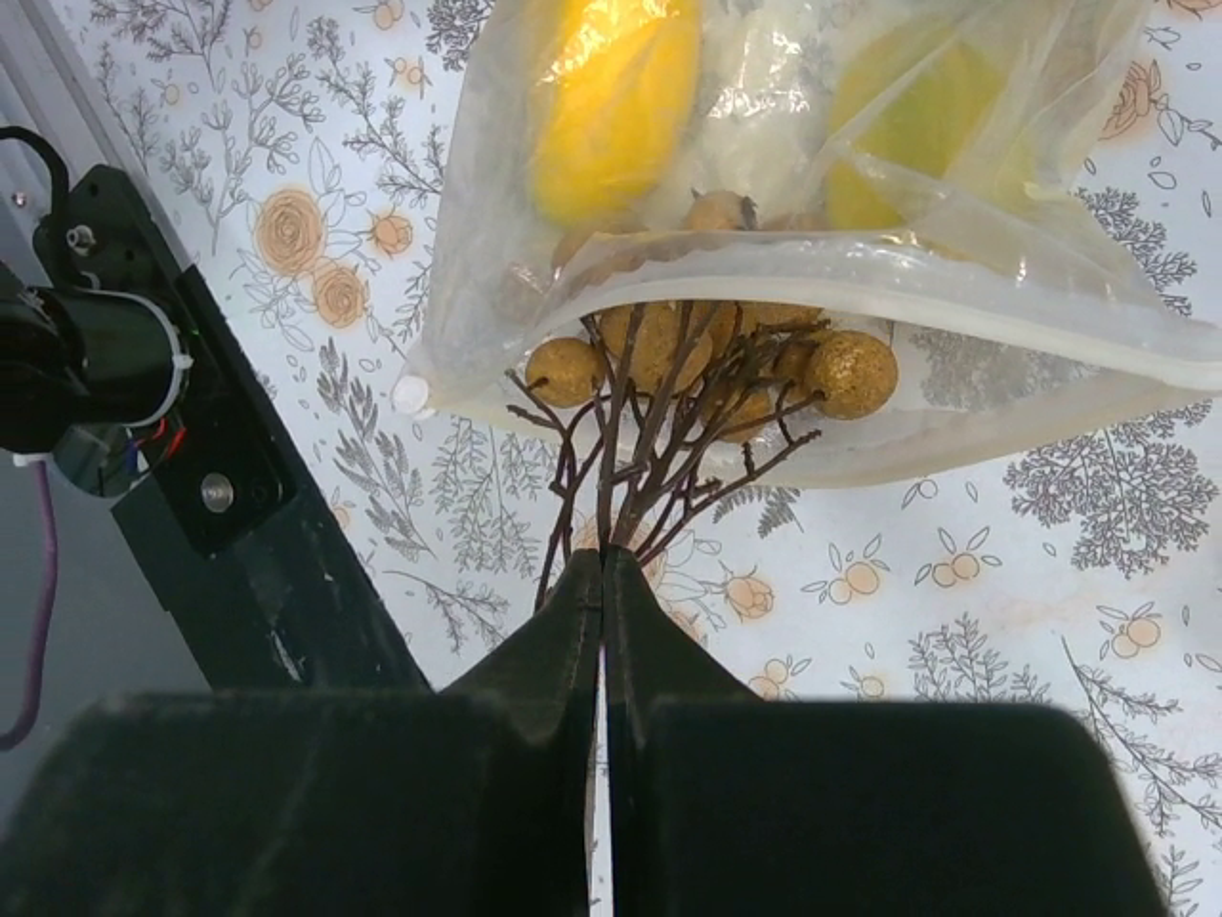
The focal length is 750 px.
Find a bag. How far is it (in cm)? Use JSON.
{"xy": [927, 128], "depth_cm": 24.4}
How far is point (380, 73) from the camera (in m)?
0.327
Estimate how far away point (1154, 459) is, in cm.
25.2
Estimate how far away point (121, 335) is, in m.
0.334
